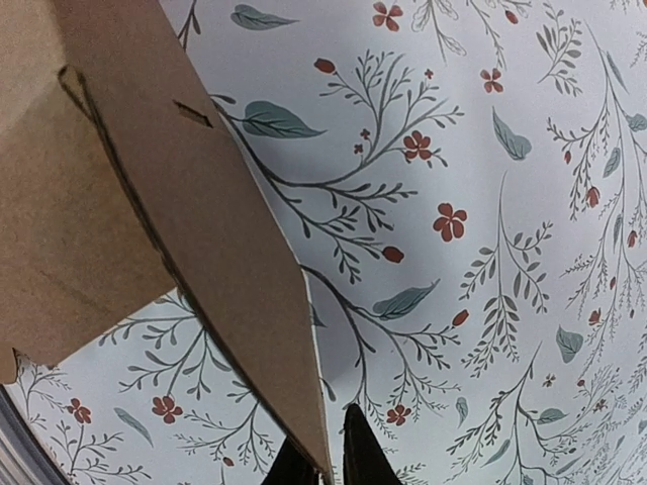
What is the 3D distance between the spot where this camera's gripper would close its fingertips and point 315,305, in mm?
60

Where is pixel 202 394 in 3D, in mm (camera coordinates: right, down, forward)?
(-61, 76, 153)

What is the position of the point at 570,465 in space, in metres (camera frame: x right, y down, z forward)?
(0.217, 0.198, 0.205)

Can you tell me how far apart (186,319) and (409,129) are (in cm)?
12.7

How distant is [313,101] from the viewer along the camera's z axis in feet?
0.421

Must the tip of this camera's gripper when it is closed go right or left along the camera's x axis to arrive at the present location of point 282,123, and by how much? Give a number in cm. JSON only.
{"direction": "left", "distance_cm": 1.8}

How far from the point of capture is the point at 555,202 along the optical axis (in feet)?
0.483

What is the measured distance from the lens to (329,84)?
0.127 m

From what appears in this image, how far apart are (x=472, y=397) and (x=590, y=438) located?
0.168 meters

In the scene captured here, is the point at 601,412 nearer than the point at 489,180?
No

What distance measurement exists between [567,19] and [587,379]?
0.229 m

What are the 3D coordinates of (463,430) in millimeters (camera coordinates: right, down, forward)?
(83, 114, 174)

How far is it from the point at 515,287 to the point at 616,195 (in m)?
0.090

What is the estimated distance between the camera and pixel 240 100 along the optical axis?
12.6 cm

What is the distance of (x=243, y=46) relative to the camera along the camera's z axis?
121 mm

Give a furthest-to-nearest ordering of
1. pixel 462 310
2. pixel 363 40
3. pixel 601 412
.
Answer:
pixel 601 412 → pixel 462 310 → pixel 363 40

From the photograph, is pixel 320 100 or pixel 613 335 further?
pixel 613 335

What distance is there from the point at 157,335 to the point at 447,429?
0.166m

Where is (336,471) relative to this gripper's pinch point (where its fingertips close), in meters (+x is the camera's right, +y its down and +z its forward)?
(0.005, 0.083, 0.079)

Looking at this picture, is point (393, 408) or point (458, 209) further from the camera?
point (393, 408)

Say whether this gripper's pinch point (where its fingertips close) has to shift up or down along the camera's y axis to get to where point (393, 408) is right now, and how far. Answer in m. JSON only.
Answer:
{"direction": "down", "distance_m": 0.035}

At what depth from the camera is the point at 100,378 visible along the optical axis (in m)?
0.147

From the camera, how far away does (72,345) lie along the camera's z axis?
0.448 feet

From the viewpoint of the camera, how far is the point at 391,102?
5.16 inches

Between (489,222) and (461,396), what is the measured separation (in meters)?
0.097

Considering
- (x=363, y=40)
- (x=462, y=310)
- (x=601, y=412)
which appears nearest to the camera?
(x=363, y=40)

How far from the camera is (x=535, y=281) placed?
15.6 cm
